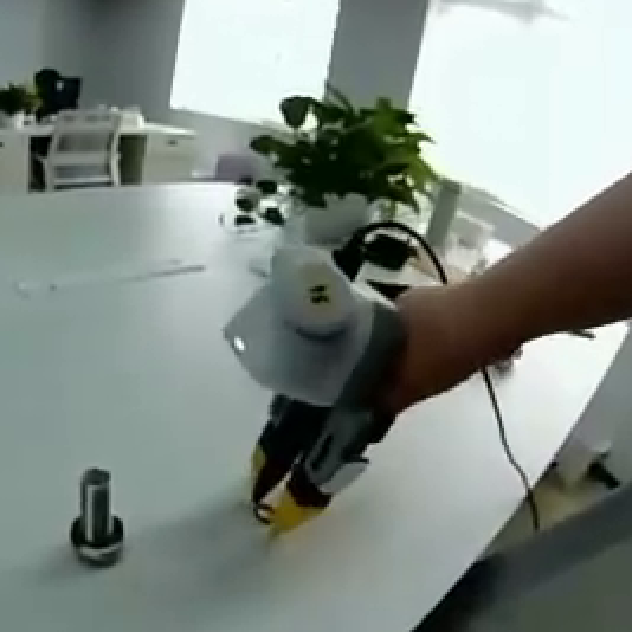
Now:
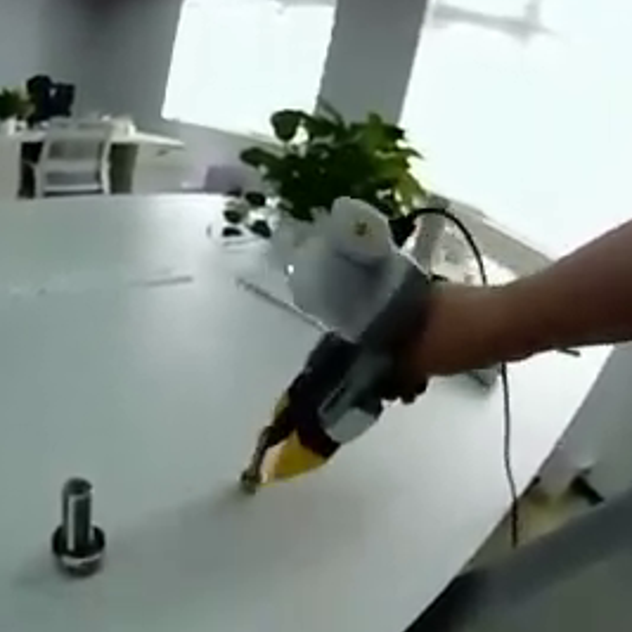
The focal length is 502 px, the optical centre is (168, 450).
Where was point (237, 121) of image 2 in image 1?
[247, 109]
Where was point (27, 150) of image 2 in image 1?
[35, 144]
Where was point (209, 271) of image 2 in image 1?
[221, 259]
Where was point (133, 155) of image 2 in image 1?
[143, 145]
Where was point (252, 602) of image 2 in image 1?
[266, 594]
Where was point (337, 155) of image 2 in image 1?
[347, 141]
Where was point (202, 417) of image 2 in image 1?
[215, 408]
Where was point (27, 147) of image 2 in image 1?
[35, 141]
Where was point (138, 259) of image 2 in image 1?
[148, 250]
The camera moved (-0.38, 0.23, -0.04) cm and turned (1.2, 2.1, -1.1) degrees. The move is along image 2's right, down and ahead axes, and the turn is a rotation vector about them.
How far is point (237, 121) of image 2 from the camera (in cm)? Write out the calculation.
Same point in image 1: (247, 109)
Lens distortion: too large to triangulate
Depth by eye: about 346.7 cm
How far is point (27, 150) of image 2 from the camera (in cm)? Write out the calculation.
Same point in image 1: (35, 144)
Lens distortion: too large to triangulate
Depth by eye: about 281.8 cm
